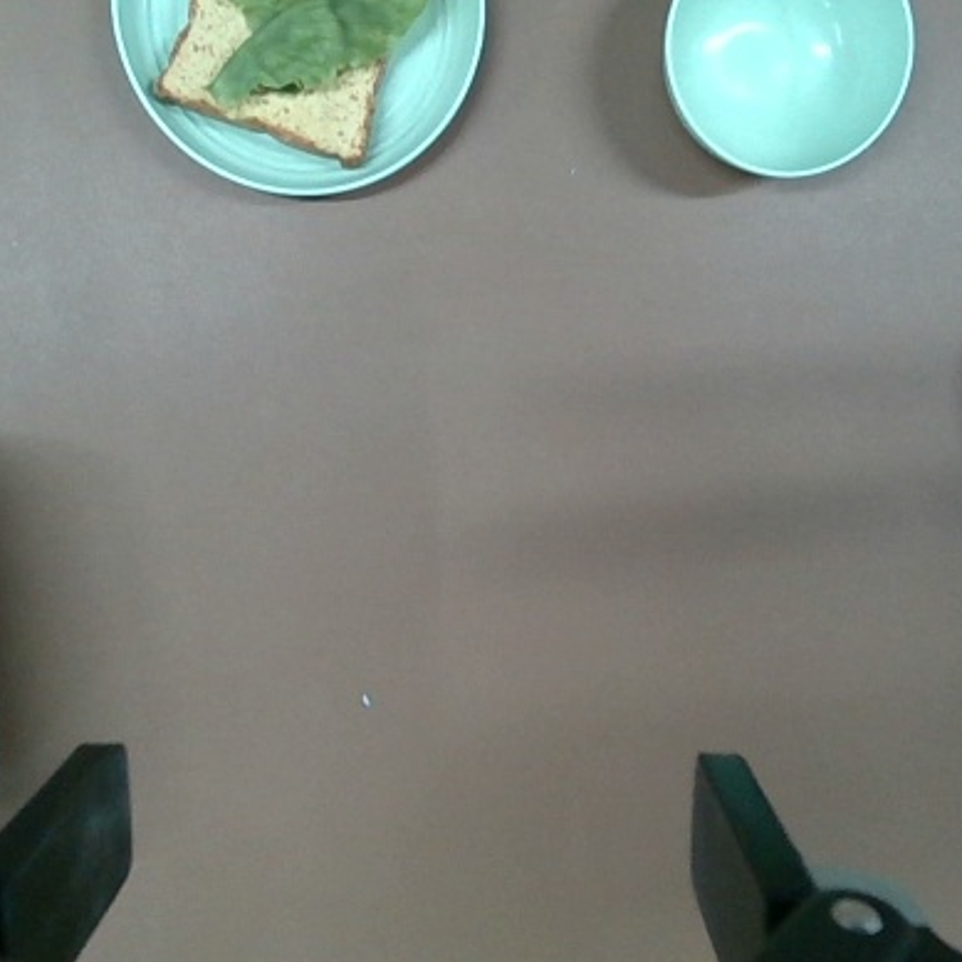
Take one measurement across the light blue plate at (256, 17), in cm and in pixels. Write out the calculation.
Actual span ≈ 20.0 cm
Opposite edges: (114, 17), (483, 17)
Span in the image = 483 - 114 = 369 px
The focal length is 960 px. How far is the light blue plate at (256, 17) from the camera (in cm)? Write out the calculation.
Depth = focal length * actual span / span in the image = 960 * 20.0 / 369 = 52.0 cm
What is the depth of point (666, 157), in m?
0.559
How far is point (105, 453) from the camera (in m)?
0.560
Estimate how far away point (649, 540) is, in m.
0.588
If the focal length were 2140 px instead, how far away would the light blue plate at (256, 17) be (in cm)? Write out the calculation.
Depth = focal length * actual span / span in the image = 2140 * 20.0 / 369 = 116.0 cm
